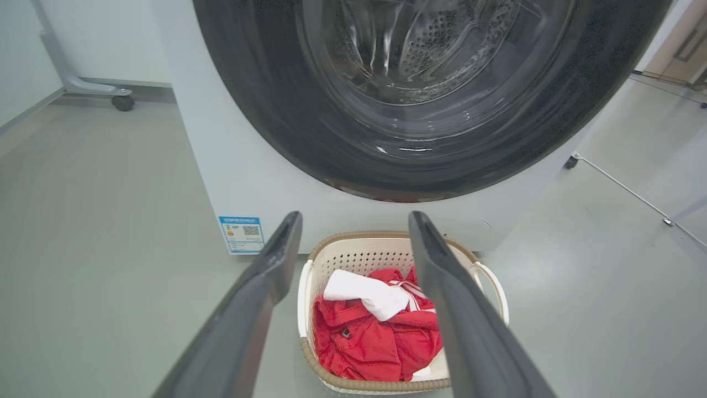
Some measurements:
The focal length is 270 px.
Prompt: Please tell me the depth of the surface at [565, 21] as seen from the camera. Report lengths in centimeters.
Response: I'd estimate 30.2 cm.

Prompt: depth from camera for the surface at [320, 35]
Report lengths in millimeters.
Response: Estimated at 310 mm.

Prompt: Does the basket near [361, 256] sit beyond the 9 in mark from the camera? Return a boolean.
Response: True

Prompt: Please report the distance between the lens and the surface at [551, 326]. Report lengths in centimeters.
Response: Looks like 60.4 cm.

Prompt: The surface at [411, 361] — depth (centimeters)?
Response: Close to 42.7 cm.

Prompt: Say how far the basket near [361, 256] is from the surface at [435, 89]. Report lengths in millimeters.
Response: Roughly 306 mm in a straight line.

